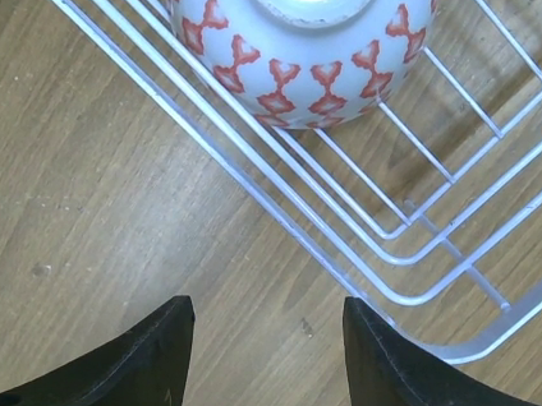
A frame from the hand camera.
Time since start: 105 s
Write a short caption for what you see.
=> Patterned bowl in a wire rack
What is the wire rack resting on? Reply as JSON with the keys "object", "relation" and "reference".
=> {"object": "wire rack", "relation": "on", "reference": "wooden surface"}
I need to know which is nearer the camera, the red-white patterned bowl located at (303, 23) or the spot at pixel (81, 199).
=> red-white patterned bowl located at (303, 23)
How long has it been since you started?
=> 105 s
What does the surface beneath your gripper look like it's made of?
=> Brown wood
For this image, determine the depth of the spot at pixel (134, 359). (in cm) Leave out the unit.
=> 9.3
